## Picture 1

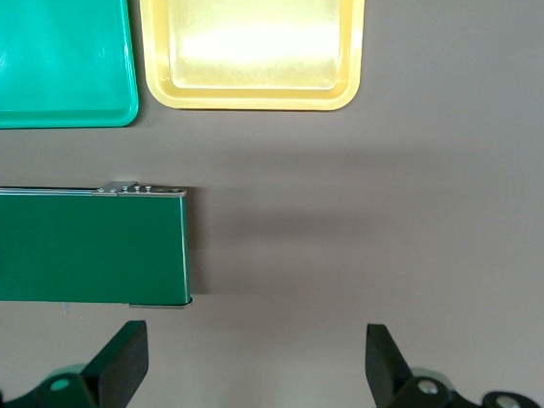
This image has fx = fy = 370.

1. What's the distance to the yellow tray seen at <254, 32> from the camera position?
0.465 m
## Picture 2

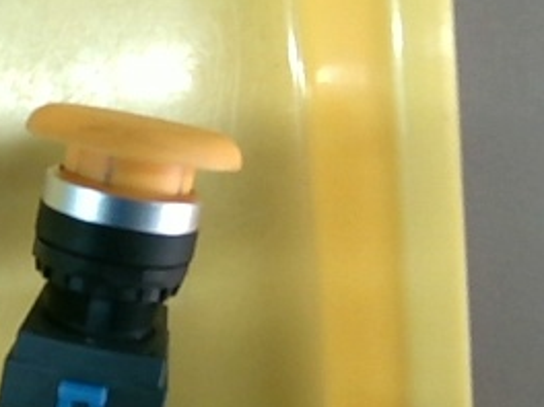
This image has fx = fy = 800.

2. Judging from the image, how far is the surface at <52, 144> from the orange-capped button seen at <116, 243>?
0.056 m
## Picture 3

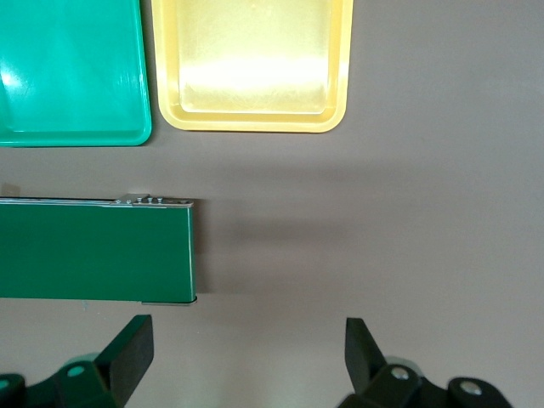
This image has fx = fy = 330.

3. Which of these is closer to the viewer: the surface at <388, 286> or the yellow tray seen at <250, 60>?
the yellow tray seen at <250, 60>
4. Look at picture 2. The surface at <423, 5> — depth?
0.172 m
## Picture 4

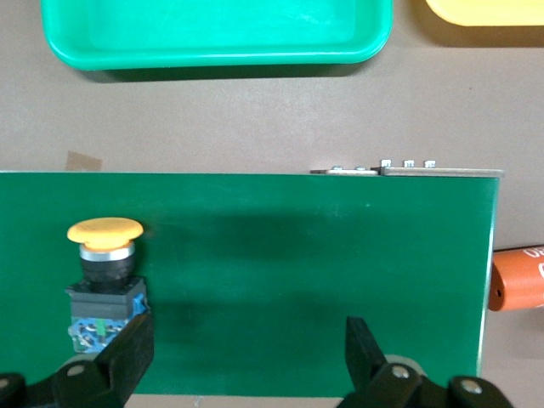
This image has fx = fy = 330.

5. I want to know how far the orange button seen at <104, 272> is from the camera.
0.187 m
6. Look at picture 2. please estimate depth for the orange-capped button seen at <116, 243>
0.132 m
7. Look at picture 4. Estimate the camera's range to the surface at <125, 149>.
0.270 m
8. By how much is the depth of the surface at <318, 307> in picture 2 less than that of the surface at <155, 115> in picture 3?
0.295 m
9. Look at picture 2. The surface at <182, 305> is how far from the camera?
0.190 m
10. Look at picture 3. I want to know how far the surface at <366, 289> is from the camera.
0.563 m
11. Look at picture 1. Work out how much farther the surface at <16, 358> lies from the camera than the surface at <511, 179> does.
0.122 m
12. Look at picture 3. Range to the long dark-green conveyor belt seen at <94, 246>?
0.474 m
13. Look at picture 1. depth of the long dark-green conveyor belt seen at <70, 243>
0.484 m
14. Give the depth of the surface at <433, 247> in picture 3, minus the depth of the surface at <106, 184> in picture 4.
0.340 m
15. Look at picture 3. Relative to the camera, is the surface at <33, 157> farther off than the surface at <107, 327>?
nope
